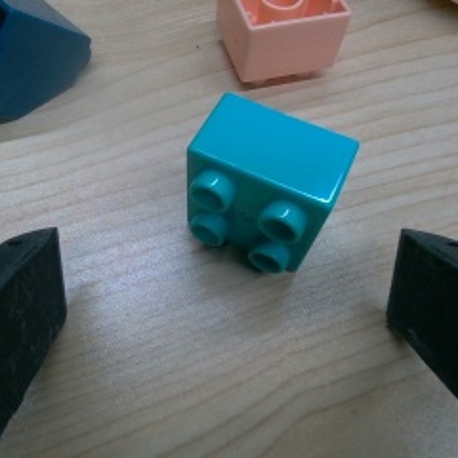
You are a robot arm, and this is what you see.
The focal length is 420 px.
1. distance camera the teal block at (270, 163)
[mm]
85 mm
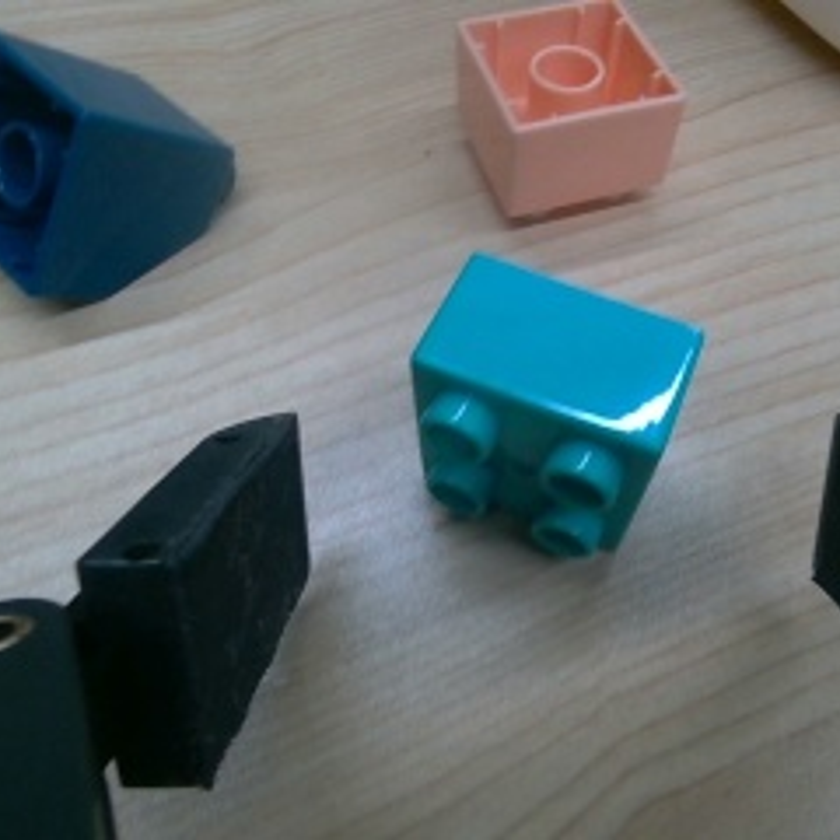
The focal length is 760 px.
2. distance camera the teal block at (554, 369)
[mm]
91 mm
